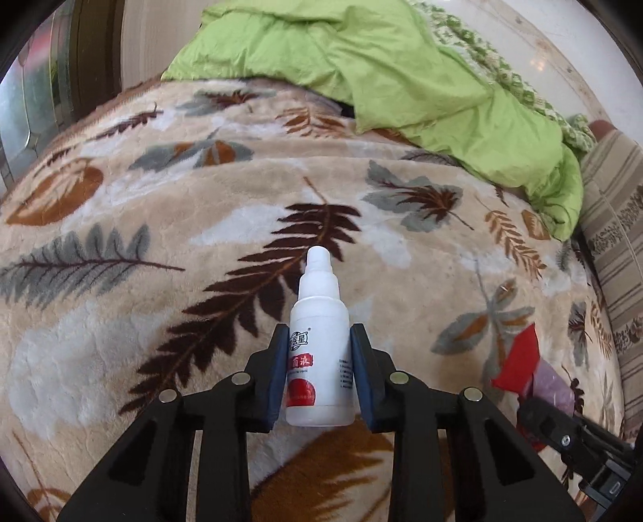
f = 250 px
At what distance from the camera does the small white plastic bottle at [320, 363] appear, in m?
approx. 0.097 m
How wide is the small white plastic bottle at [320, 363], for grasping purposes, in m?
approx. 0.026 m
